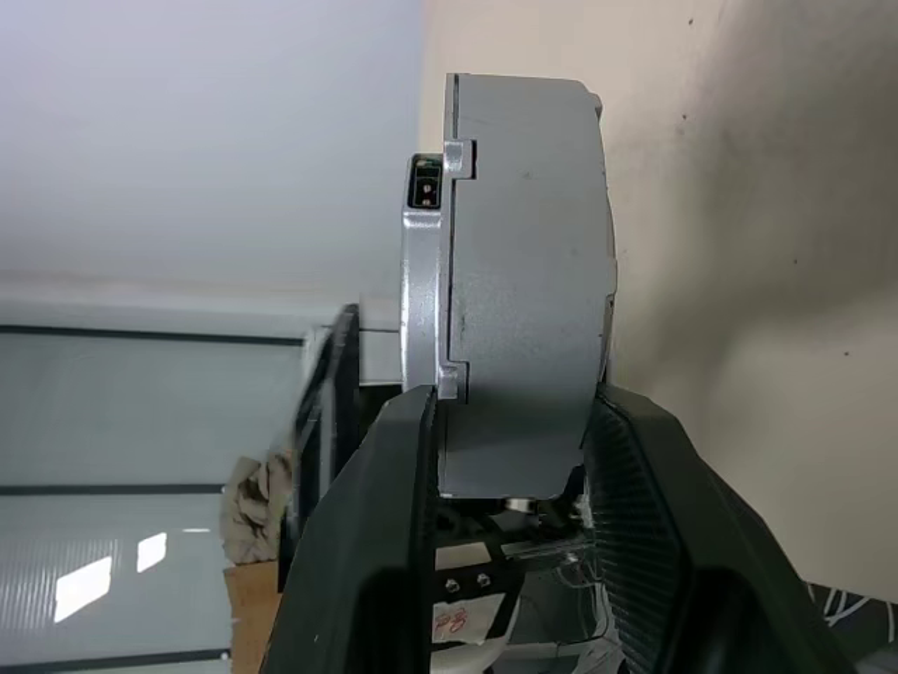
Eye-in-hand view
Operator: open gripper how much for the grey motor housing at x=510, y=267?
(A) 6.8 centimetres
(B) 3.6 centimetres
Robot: (B) 3.6 centimetres
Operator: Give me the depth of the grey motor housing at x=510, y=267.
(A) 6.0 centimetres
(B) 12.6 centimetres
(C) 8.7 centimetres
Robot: (C) 8.7 centimetres
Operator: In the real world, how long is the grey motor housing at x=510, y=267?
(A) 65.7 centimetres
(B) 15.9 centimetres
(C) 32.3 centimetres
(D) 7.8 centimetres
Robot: (D) 7.8 centimetres
